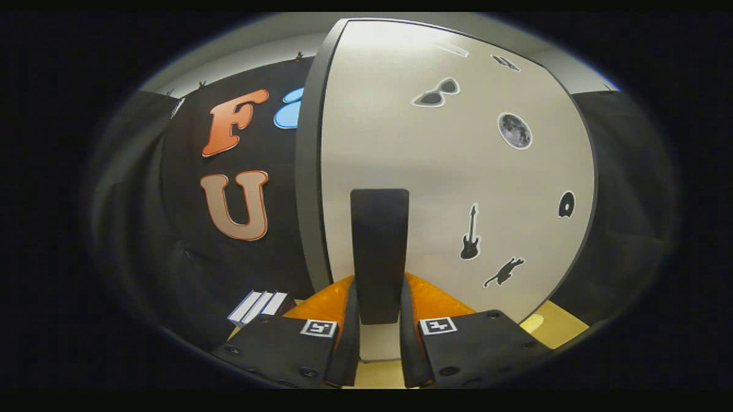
1. Is point (238, 147) further back in the scene than point (410, 342)? Reply YES or NO.
YES
2. What's the range from the camera to point (445, 321)?
7.0 cm
3. Point (276, 168) and point (515, 256): which is further from the camera?
Point (276, 168)
4. Point (283, 140) and point (319, 130): which of them is farther from the lens?
Point (283, 140)
5. Distance of point (410, 342) relative to point (319, 130)?
15.3 cm
